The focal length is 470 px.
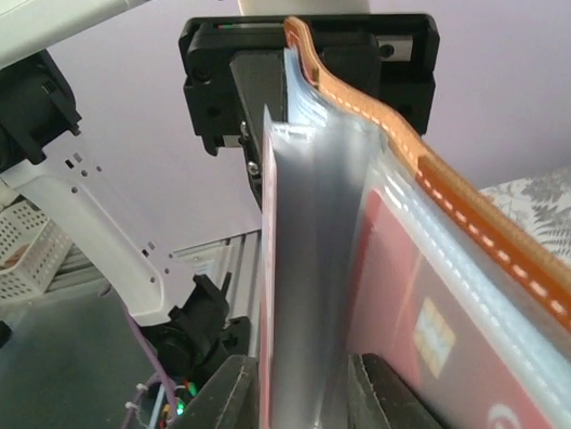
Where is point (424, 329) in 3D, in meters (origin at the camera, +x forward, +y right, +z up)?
(0.080, 0.024, -0.020)

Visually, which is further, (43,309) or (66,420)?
(43,309)

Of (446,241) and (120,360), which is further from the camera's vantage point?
(120,360)

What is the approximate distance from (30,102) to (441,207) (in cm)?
38.4

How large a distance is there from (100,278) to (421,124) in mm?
792

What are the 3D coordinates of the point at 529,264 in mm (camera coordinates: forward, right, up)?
(64, 34, -7)

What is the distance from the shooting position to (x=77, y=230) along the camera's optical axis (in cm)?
41.9

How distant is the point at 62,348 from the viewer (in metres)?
0.734

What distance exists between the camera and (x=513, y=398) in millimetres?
59

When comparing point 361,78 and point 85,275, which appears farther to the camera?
point 85,275

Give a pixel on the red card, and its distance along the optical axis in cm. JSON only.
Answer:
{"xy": [430, 345], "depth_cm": 7.8}

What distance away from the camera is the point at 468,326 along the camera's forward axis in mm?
68

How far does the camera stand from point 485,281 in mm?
67

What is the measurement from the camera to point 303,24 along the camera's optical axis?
0.498ft

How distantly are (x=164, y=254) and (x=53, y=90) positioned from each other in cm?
17.9

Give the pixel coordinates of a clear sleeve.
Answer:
(317, 274)

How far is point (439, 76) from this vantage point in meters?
0.655

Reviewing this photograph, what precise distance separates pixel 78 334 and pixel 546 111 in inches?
31.56

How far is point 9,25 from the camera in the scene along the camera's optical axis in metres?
0.310
